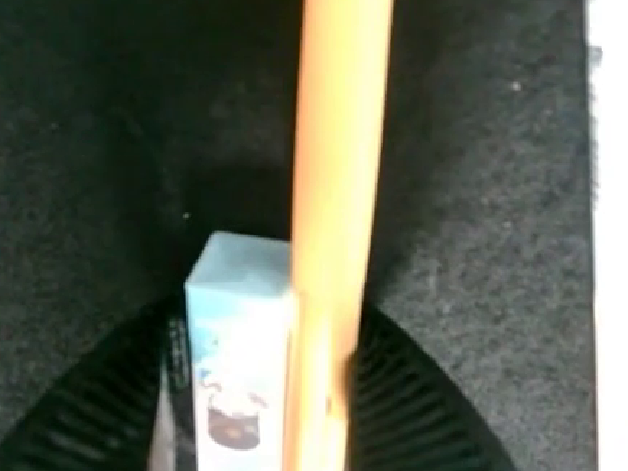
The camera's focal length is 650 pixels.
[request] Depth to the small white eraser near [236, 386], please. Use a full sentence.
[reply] Along the camera's viewing axis, the small white eraser near [236, 386] is 122 mm out.
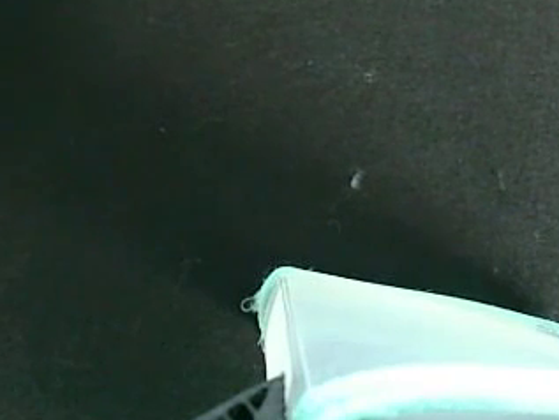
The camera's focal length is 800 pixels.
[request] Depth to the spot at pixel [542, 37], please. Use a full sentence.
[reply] Along the camera's viewing axis, the spot at pixel [542, 37] is 273 mm out.
